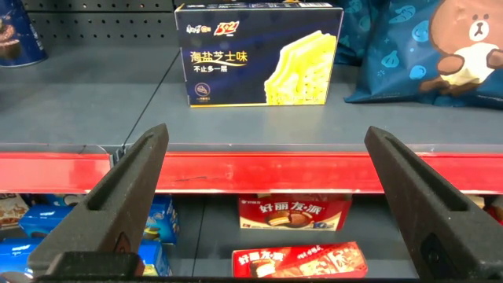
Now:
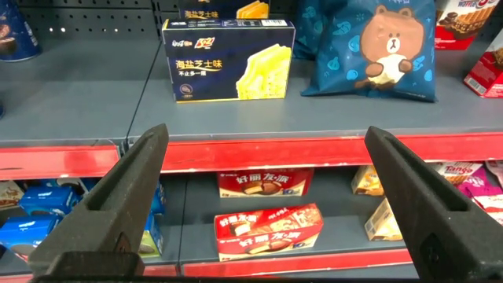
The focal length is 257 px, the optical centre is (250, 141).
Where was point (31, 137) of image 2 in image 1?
[10, 141]
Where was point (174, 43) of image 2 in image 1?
[188, 29]
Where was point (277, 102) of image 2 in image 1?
[314, 109]
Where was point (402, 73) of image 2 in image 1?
[491, 69]
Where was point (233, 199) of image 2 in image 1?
[255, 230]
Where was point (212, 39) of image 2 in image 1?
[236, 24]
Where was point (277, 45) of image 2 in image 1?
[318, 32]
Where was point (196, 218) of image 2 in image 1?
[211, 252]
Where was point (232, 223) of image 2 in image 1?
[253, 261]
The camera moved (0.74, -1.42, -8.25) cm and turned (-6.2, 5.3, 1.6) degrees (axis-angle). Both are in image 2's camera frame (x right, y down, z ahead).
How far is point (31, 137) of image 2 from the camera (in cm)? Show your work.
Same point in image 1: (10, 141)
Lens distortion: small
With the camera's turn undone = (10, 141) rotated by (6.2, -5.3, -1.6) degrees = (-40, 119)
Disparity in x = -40 - 31 = -71 px
Pixels from centre = -40 - 250 = -290 px
Depth = (focal length * move right - pixels from centre * move ahead) / disparity = (257 * 0.74 - (-290) * (-8.25)) / (-71) = (190.18 - 2392.5) / (-71) = -2202.32 / (-71) = 31.0 cm
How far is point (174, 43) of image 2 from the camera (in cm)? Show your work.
Same point in image 1: (188, 29)
Lens distortion: small
With the camera's turn undone = (188, 29) rotated by (6.2, -5.3, -1.6) degrees = (154, -7)
Disparity in y = -7 - 43 = -50 px
Pixels from centre = -7 - 141 = -148 px
Depth = (focal length * move down - pixels from centre * move ahead) / disparity = (257 * (-1.42) - (-148) * (-8.25)) / (-50) = (-364.94 - 1221) / (-50) = -1585.94 / (-50) = 31.7 cm
